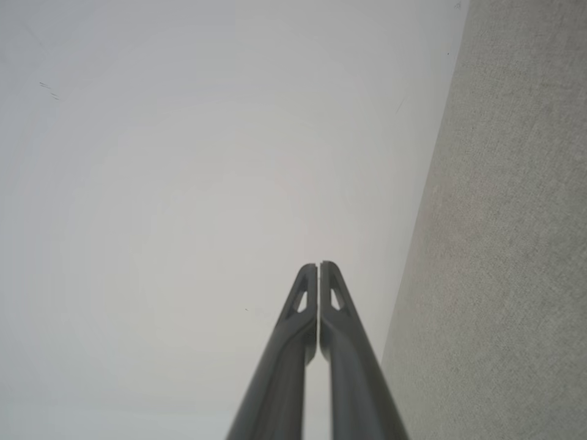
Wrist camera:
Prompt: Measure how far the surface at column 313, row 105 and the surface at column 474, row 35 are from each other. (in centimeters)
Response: ~24.7 centimeters

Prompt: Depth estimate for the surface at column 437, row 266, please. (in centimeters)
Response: ~32.0 centimeters

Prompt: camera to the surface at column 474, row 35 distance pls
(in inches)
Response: ~10.8 inches

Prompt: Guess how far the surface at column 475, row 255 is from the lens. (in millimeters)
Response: ~243 millimeters

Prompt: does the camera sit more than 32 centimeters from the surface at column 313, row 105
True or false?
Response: true

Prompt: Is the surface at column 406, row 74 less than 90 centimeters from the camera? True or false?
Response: true

